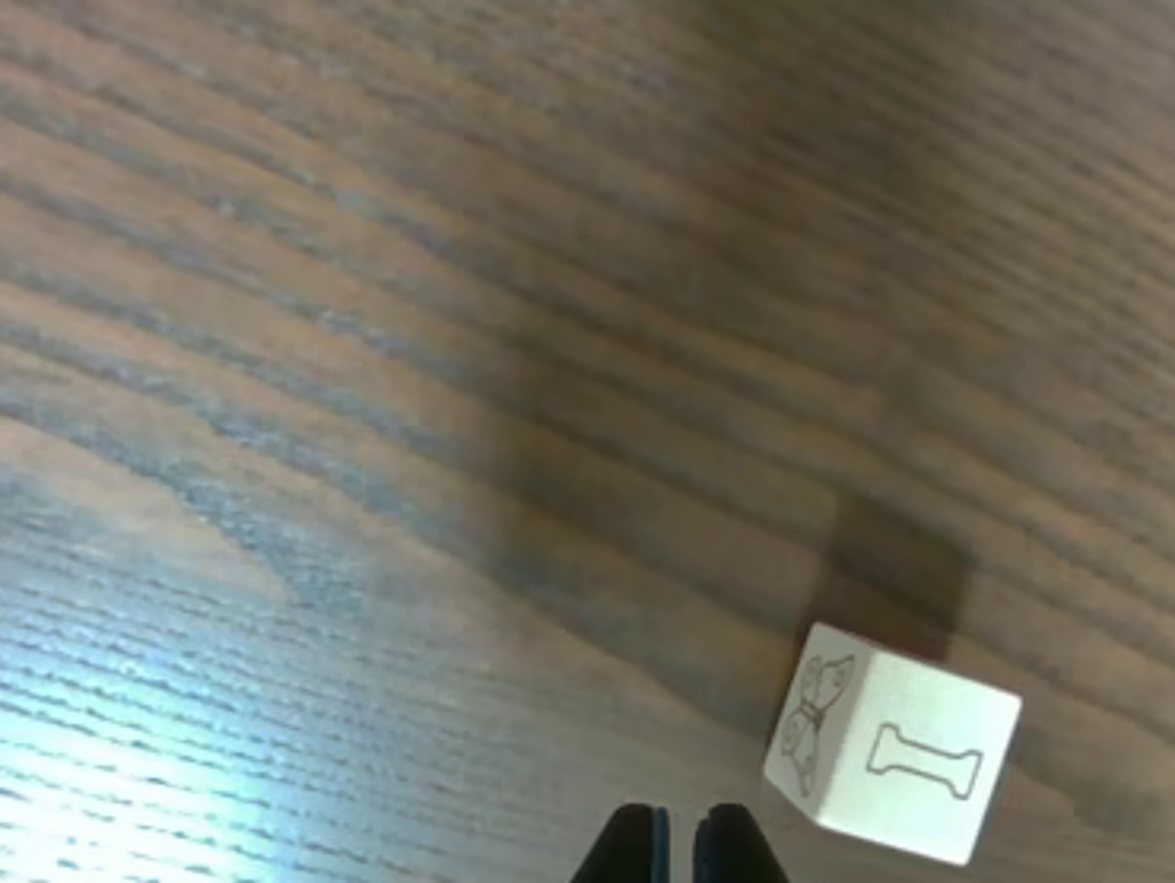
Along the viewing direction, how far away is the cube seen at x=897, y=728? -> It's 16.9 cm away.
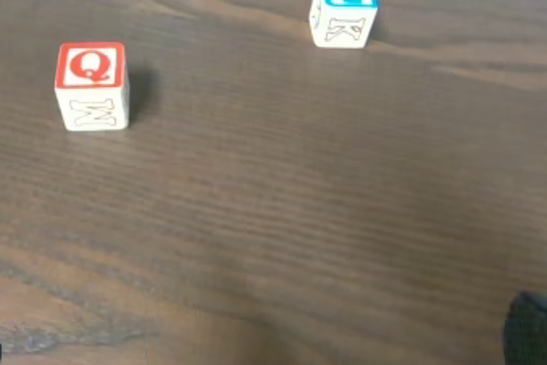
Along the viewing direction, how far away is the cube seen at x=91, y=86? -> It's 23.4 cm away.
